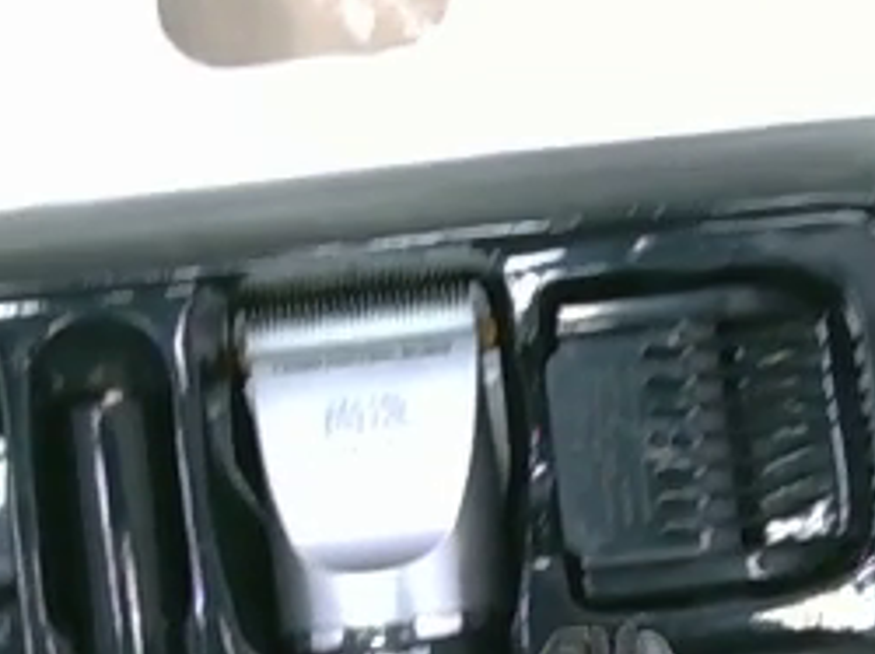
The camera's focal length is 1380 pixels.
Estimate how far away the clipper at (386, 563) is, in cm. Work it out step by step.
Physical span ~ 3.6 cm
Endpoints: (279, 582), (503, 544)
Span in the image = sqrt((503 - 279)**2 + (582 - 544)**2) = 227 px
Depth = focal length * physical span / span in the image = 1380 * 3.6 / 227 = 21.9 cm
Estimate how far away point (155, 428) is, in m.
0.216
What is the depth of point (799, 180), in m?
0.218
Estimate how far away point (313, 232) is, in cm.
22.2
